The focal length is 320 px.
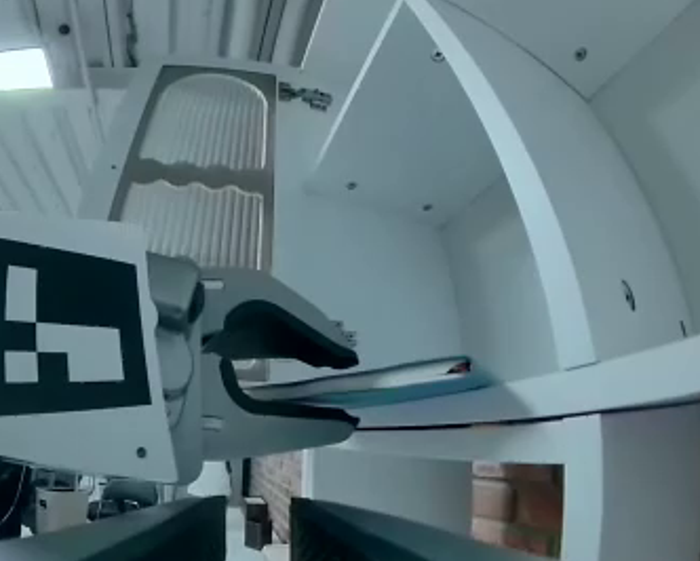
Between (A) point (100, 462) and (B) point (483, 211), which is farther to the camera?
(B) point (483, 211)

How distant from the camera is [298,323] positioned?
181 millimetres

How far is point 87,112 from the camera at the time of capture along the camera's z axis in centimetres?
140.3

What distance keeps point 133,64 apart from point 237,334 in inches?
74.53

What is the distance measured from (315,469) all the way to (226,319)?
0.226 metres

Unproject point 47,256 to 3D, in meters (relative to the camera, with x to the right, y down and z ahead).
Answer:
(-0.085, -0.012, 0.067)

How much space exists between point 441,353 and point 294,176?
0.325 metres

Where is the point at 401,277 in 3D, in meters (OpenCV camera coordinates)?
(0.073, -0.005, 0.467)

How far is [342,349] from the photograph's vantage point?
196 mm

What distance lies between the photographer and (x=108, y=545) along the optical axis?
3.9 cm

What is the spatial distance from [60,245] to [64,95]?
1.832 metres

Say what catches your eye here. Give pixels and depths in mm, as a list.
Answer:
- book (412,376): 140 mm

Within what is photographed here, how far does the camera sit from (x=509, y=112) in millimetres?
156

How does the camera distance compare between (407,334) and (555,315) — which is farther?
(407,334)

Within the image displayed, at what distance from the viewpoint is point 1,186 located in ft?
5.135

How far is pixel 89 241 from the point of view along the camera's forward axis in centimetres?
8.2

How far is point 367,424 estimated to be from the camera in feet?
0.726

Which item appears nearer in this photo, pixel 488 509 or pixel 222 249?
pixel 222 249
